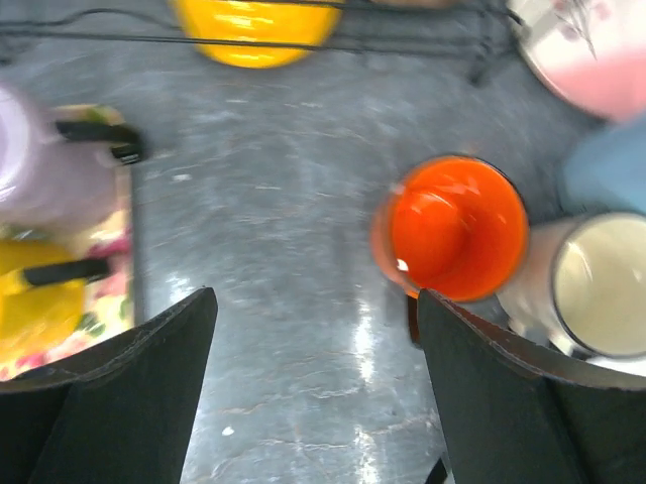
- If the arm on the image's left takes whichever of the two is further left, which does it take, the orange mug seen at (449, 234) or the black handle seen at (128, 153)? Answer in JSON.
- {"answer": "the black handle"}
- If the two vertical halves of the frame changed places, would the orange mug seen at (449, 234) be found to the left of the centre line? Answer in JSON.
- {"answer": "yes"}
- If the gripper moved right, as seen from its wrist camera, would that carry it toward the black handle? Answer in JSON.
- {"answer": "no"}
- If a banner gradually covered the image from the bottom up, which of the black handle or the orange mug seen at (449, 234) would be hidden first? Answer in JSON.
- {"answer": "the orange mug"}
